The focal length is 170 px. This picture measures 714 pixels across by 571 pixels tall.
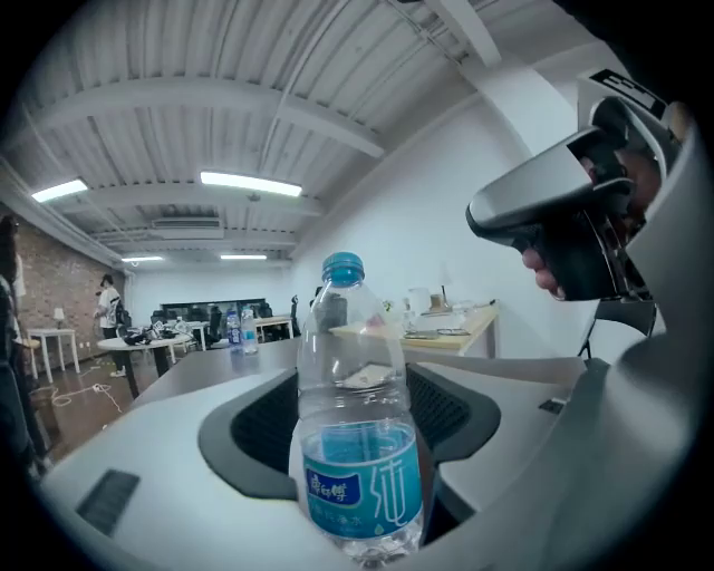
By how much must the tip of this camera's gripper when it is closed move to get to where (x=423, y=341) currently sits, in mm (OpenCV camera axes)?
(263, 179, 501)

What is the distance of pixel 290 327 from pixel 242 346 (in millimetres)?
2338

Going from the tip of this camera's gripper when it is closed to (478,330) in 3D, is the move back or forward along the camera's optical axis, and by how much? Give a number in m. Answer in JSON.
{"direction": "forward", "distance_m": 0.526}

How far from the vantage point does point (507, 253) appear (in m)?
1.076

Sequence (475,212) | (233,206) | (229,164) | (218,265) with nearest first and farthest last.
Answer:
1. (475,212)
2. (229,164)
3. (233,206)
4. (218,265)

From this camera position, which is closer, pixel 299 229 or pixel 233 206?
pixel 233 206

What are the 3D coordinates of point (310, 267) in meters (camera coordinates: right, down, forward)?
(-1.056, -0.379, 3.987)

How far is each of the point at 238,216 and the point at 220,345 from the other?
3.034 m

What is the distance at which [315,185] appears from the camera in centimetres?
274.4

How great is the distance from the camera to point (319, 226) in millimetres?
3491

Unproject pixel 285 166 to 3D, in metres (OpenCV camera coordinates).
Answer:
(-1.047, -1.761, 2.144)

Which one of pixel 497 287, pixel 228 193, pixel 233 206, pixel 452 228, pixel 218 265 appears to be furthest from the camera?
pixel 218 265

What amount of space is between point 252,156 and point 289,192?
820 mm

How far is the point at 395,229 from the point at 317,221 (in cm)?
207.5

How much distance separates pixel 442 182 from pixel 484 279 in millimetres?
1049

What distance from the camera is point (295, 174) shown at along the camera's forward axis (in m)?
2.369

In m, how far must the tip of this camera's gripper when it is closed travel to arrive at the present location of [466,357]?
0.418

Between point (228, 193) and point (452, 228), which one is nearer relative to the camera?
point (452, 228)

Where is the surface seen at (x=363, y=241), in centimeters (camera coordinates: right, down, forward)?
(13.3, -62.1, 247.4)

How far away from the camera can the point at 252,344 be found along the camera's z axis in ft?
2.368

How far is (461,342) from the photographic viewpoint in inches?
19.94

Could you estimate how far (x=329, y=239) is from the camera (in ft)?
10.676

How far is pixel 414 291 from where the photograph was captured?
116.7 cm

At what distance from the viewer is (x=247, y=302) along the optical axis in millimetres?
4147

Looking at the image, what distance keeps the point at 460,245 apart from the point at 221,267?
5189mm

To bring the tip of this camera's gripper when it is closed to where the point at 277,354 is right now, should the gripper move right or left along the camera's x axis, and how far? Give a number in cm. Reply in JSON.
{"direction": "left", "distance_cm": 34.7}

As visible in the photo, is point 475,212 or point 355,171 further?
point 355,171
